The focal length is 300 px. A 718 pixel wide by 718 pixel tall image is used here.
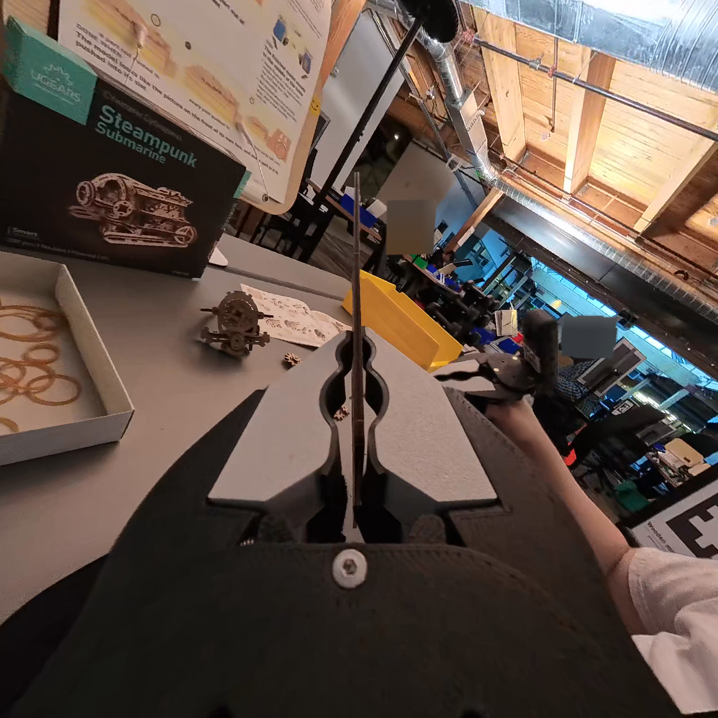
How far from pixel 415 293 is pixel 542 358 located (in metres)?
4.759

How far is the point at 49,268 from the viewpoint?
10.05 inches

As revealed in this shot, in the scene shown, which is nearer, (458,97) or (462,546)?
(462,546)

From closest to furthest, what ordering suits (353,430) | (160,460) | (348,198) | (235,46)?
(353,430)
(160,460)
(235,46)
(348,198)

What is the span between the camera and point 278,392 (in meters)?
0.094

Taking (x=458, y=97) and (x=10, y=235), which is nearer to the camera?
(x=10, y=235)

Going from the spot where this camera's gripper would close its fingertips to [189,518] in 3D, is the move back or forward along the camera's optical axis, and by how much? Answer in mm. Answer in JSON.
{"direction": "back", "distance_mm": 91}

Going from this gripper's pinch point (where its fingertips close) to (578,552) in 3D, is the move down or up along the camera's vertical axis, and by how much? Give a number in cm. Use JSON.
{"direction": "down", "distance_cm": 5.0}

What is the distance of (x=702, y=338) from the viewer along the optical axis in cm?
482.5

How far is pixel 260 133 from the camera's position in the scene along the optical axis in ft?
1.448

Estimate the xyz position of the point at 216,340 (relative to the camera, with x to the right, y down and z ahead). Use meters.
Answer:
(-0.165, -0.022, 0.349)

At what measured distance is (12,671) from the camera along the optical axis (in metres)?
0.112

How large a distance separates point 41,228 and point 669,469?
235.25 inches

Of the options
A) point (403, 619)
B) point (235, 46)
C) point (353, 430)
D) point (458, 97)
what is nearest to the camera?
point (403, 619)

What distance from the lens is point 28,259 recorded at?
24.3 centimetres

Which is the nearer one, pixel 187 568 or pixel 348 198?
pixel 187 568

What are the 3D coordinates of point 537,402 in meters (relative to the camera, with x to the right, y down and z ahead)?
(1.035, 0.252, 1.743)

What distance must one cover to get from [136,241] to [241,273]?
21.4cm

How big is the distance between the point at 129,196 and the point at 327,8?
1.393ft

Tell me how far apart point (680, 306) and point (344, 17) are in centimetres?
612.8

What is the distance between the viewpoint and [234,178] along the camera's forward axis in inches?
14.51

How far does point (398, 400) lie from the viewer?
9.1 cm

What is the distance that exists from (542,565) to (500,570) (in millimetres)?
10

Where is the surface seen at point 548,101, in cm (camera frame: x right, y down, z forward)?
(265.8, -360.7, 422.0)

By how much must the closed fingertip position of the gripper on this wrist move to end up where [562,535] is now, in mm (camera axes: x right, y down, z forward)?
(40, 48, -95)

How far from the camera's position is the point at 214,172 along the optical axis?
0.348 metres

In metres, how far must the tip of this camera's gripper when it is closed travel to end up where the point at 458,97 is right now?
5.451
